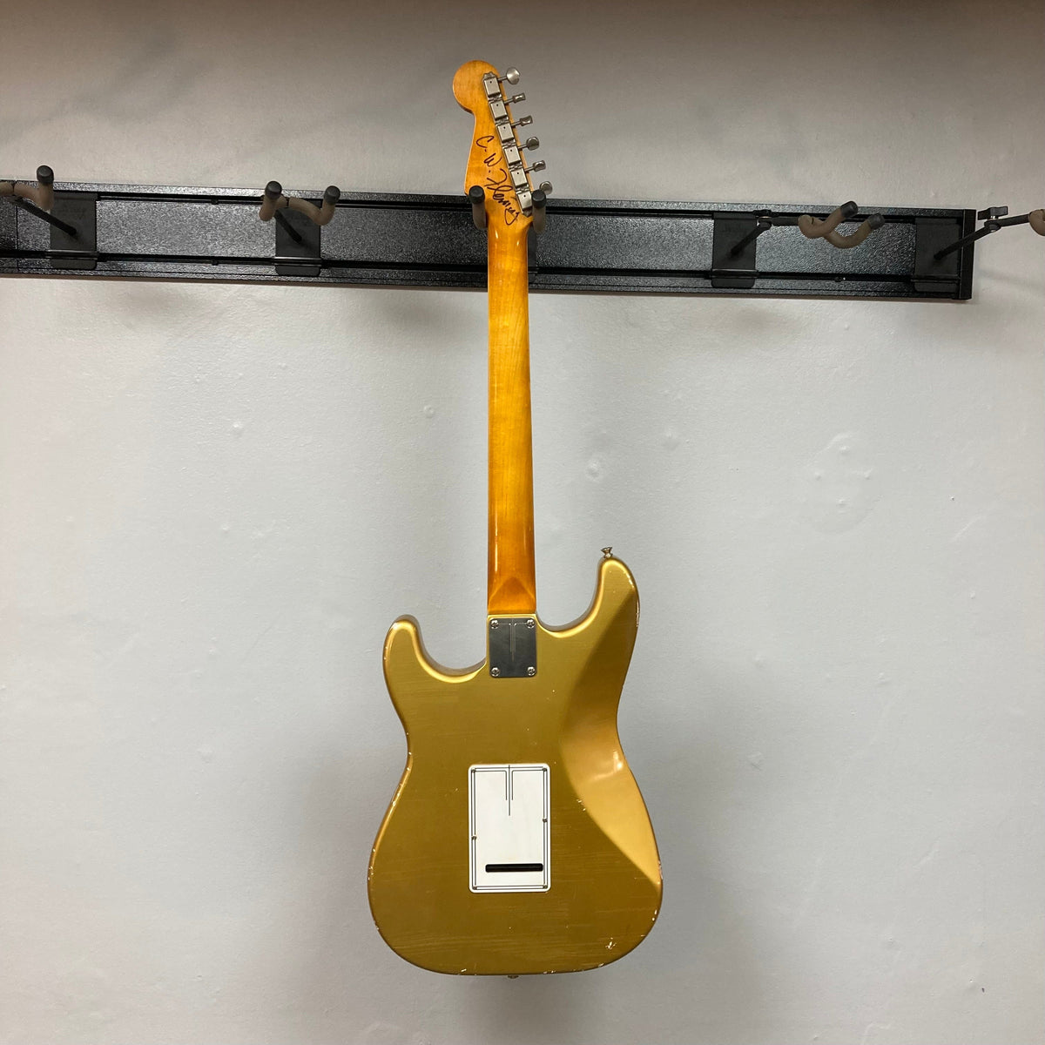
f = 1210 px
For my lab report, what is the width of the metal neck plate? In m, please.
0.05 metres

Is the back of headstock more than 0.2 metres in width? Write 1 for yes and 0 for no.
0

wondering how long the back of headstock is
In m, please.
0.18 metres

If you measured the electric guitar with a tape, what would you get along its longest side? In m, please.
0.97 metres

